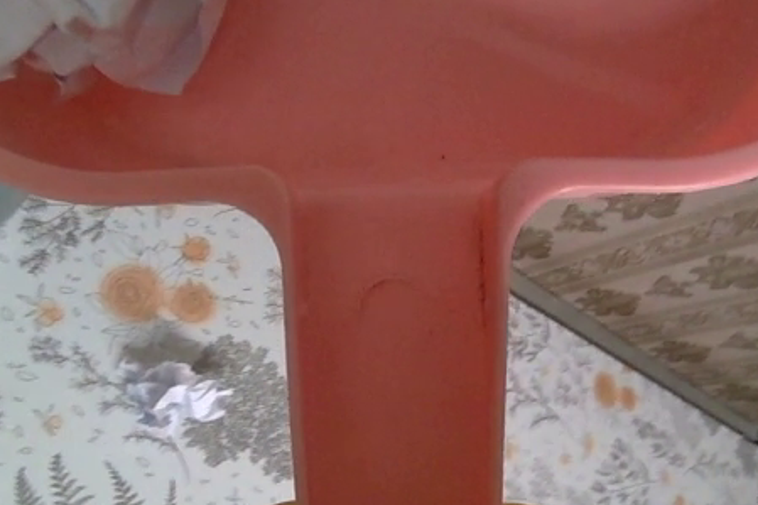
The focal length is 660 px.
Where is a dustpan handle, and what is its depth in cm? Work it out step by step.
Pixel: (394, 272)
Opposite edges: (294, 441), (502, 441)
Span in the image = 502 - 294 = 208 px
True span ≈ 2.4 cm
Depth = focal length × true span / span in the image = 660 × 2.4 / 208 = 7.6 cm
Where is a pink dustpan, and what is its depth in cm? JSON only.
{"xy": [436, 61], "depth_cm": 10.8}
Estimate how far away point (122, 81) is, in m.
0.11
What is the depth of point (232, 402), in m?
0.46
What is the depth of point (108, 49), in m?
0.10
